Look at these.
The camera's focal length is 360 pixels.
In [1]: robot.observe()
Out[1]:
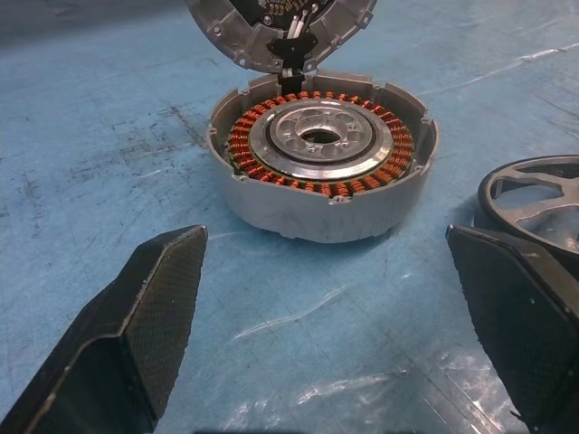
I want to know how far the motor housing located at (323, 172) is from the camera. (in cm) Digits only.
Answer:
13.7
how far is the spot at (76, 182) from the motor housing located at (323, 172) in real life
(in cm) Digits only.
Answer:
13.0
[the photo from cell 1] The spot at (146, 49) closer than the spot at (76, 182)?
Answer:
No.
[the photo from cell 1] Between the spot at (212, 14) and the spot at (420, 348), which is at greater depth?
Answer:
spot at (212, 14)
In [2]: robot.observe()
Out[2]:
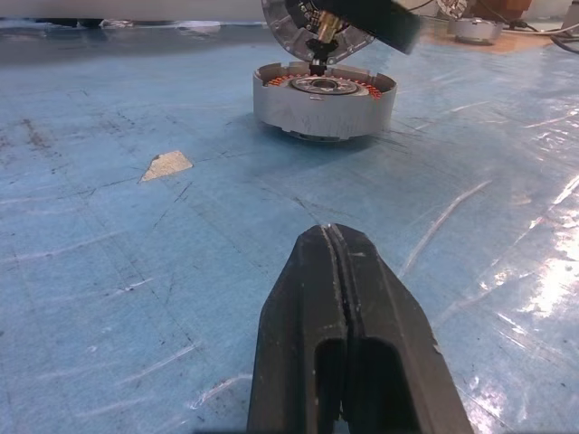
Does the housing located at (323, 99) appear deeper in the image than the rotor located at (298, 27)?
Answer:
No.
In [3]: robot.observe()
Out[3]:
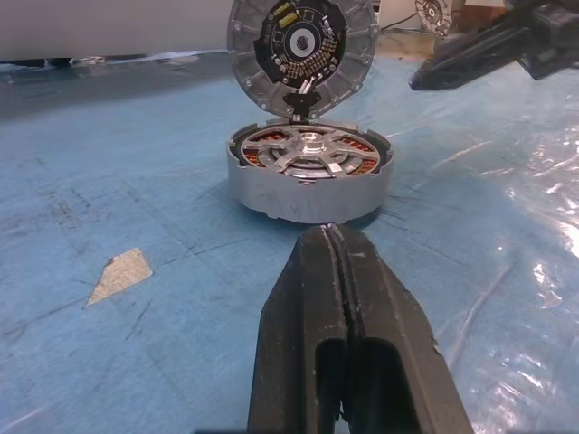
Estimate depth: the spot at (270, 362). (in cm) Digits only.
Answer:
5.9
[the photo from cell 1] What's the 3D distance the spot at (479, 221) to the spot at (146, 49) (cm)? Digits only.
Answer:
28.2
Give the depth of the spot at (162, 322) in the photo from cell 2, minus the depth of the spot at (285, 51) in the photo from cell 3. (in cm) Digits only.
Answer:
-11.7
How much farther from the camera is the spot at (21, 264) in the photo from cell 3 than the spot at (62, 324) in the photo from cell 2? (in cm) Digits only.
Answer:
5.9
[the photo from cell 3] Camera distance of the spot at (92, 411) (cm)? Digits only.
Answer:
10.8
